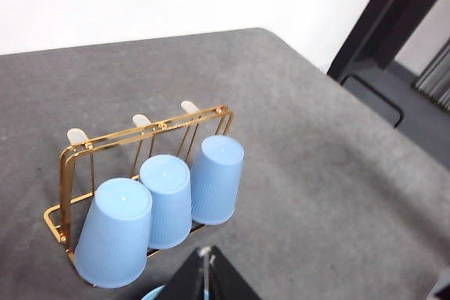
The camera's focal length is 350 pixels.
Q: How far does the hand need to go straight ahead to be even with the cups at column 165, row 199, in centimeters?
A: Around 25.4 centimeters forward.
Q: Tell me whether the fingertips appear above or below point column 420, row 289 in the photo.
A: The fingertips appear above point column 420, row 289 in the photo.
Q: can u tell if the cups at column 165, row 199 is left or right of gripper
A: Going by the photo, left.
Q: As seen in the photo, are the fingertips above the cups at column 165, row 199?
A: No.
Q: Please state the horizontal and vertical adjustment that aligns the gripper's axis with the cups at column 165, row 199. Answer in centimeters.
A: Move 4.6 centimeters left and 9.4 centimeters down.
